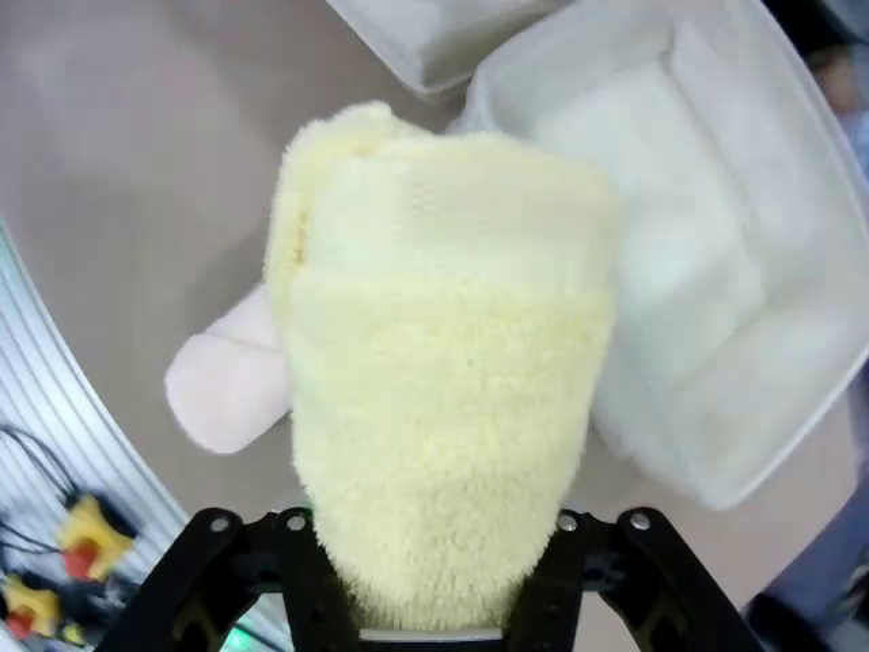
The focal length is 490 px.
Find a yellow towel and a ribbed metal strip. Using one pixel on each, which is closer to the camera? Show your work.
Yellow towel: at (439, 264), depth ~ 7.9 cm
Ribbed metal strip: at (49, 400), depth ~ 45.4 cm
Comparison: 7.9 < 45.4
Closer to the camera: yellow towel
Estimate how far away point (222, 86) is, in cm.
30.4
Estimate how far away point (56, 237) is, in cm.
30.4
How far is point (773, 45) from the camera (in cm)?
22.7
